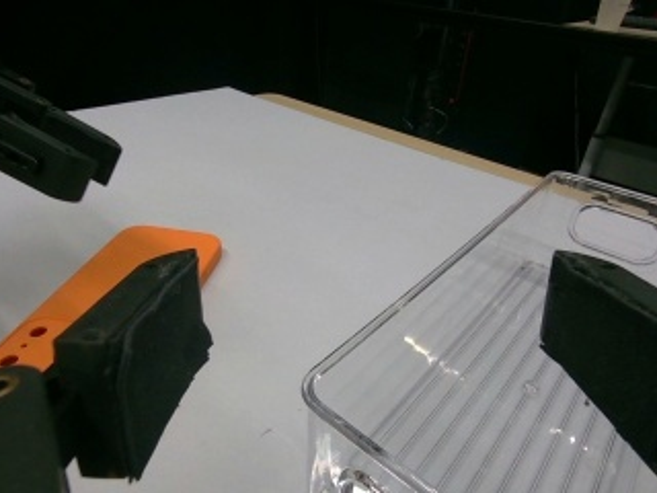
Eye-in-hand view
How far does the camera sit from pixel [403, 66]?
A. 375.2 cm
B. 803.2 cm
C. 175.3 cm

C. 175.3 cm

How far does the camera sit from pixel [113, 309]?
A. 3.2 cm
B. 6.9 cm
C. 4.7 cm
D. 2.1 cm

B. 6.9 cm

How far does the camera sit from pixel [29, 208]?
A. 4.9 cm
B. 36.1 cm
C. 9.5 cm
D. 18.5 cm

B. 36.1 cm

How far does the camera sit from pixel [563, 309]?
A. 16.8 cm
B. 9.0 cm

B. 9.0 cm

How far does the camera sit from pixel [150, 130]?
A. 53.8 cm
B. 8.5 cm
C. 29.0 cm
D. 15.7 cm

A. 53.8 cm

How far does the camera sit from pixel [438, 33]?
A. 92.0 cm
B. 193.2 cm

B. 193.2 cm

